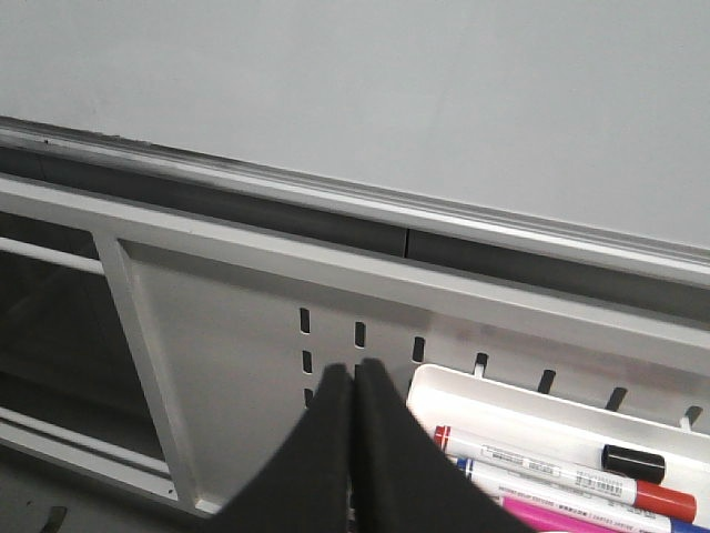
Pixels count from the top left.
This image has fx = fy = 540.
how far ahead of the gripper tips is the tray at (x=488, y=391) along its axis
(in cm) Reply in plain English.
The tray at (x=488, y=391): 20.2cm.

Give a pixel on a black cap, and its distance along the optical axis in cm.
(x=634, y=461), 32.6cm

